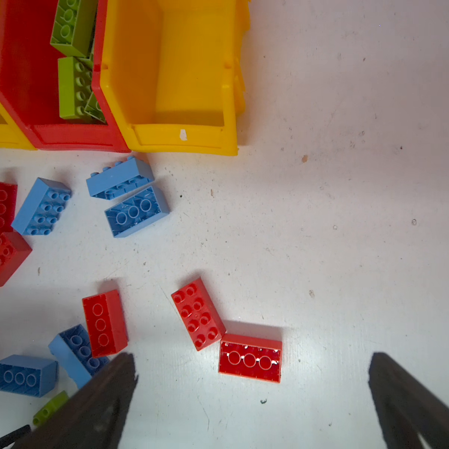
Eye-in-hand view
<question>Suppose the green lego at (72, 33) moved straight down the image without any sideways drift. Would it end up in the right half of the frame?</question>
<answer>no</answer>
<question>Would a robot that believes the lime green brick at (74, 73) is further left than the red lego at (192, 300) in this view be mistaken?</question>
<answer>no</answer>
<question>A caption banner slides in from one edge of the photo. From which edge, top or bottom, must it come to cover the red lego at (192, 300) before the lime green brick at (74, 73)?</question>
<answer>bottom</answer>
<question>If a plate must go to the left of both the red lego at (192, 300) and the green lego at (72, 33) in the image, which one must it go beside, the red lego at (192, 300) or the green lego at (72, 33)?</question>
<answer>the green lego</answer>
